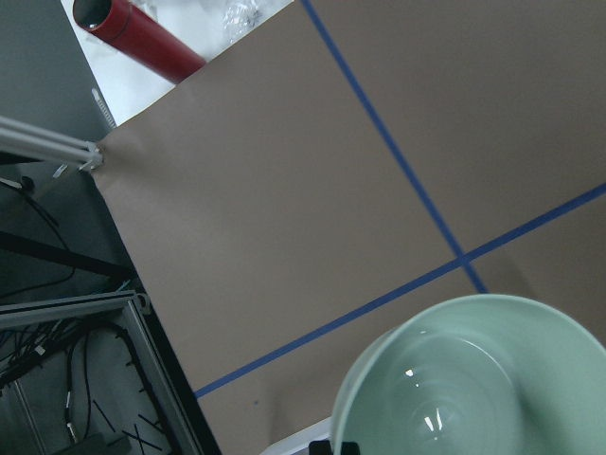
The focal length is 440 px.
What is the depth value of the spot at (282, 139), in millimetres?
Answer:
577 mm
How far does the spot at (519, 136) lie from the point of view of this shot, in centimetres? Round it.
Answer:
49 cm
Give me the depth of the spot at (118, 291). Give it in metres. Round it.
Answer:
1.50 m
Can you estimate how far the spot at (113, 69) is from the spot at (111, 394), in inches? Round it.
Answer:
47 in
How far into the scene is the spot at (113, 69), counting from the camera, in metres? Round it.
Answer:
0.72 m
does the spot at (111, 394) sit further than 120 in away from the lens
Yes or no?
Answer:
no
